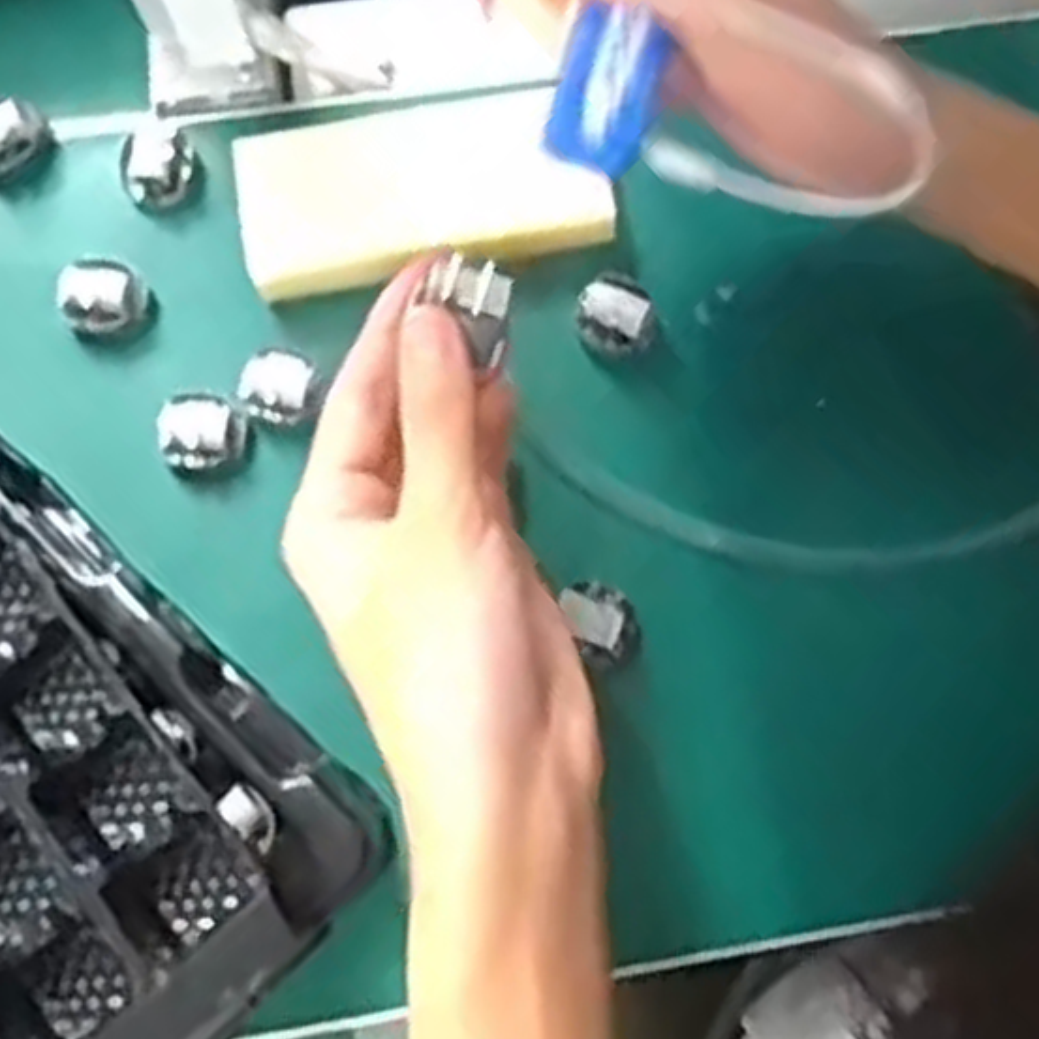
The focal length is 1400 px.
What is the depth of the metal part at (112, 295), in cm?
46.5
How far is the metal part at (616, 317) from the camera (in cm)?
46.8
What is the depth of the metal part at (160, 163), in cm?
48.0
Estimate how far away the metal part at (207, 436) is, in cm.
45.1
